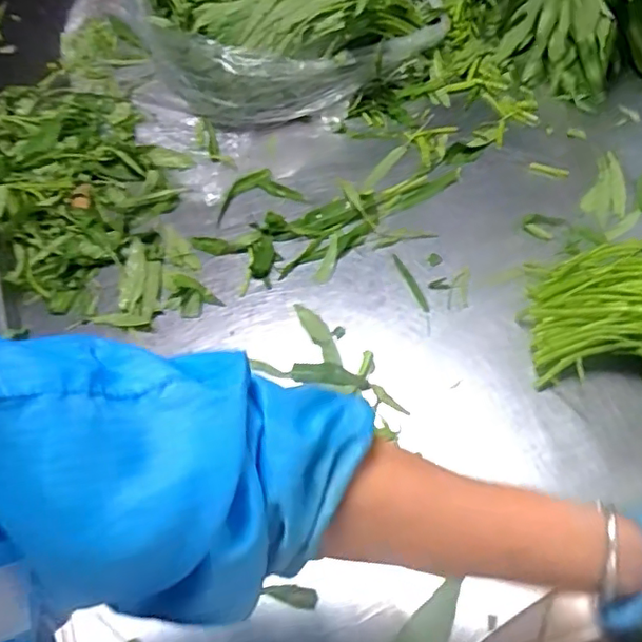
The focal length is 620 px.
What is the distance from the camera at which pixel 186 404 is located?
28.6 centimetres

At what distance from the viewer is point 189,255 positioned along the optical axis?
78.1 cm

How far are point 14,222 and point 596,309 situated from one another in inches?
28.06

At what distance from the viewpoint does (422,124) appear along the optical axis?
86.4cm

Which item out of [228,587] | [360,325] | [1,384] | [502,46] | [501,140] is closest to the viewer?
[1,384]

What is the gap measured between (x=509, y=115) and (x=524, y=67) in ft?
0.313

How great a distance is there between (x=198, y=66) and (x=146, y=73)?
0.168 m

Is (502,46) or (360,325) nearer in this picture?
(360,325)

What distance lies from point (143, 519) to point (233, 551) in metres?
0.052

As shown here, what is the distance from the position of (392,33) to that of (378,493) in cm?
73.8

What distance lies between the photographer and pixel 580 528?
324 millimetres

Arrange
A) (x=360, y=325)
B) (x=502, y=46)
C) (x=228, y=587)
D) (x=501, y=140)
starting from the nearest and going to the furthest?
(x=228, y=587) → (x=360, y=325) → (x=501, y=140) → (x=502, y=46)

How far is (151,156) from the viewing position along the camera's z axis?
2.816 feet

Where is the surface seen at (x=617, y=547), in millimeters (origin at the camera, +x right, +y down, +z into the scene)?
(155, 117, 323)

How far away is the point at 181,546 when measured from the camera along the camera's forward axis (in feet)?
0.879

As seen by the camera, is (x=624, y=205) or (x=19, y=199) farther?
(x=19, y=199)

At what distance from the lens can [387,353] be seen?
67.8cm

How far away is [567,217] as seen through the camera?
0.746 metres

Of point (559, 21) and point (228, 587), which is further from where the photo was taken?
point (559, 21)

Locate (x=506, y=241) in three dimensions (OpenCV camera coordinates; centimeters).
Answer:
(22.2, -9.5, 73.0)

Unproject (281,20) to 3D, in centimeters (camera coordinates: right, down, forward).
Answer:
(-5.2, -40.9, 83.3)

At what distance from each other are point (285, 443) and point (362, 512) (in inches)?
2.32

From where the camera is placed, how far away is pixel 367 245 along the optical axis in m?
0.759
